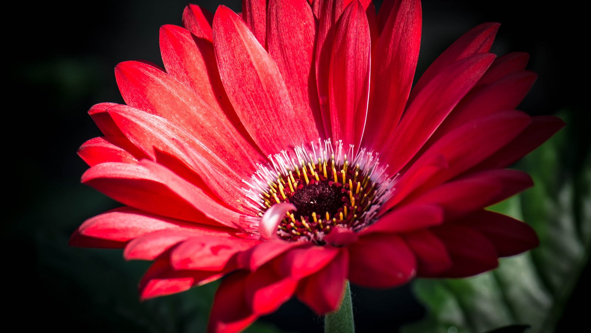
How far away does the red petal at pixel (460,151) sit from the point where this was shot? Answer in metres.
It's roughly 0.146 m from the lens.
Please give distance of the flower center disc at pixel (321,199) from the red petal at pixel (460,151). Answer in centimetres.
roughly 5.4 cm
